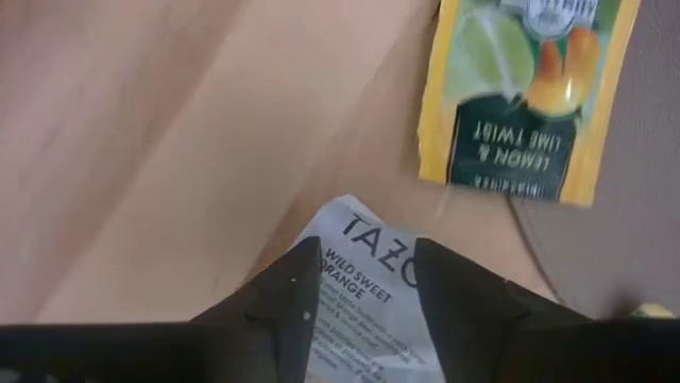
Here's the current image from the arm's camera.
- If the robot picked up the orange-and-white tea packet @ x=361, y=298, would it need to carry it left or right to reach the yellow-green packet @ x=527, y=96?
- right
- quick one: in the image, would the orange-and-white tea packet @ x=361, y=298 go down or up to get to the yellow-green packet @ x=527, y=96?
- up
